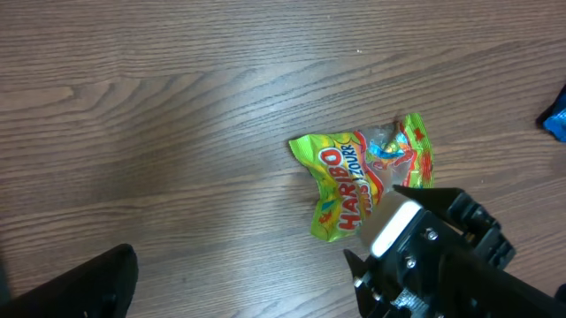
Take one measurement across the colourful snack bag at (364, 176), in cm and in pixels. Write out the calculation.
Actual size ≈ 14.5 cm
Edge pixels: (318, 188), (433, 160)
Size in the image = √((433 - 318)² + (188 - 160)²) = 118 px
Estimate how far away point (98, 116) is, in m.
0.294
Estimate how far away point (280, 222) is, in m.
0.347
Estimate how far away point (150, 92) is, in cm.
30.1
